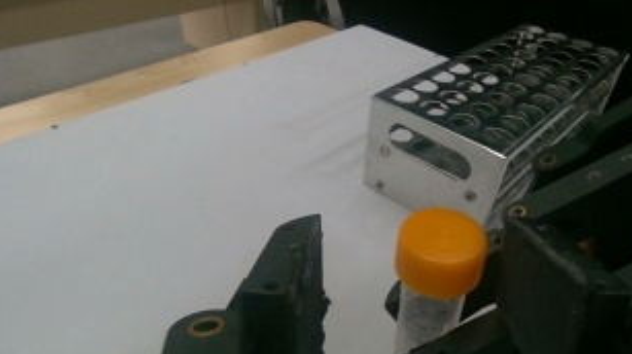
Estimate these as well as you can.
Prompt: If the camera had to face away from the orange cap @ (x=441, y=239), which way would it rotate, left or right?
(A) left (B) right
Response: (A) left

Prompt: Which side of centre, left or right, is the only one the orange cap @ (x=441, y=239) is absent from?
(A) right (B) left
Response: (B) left

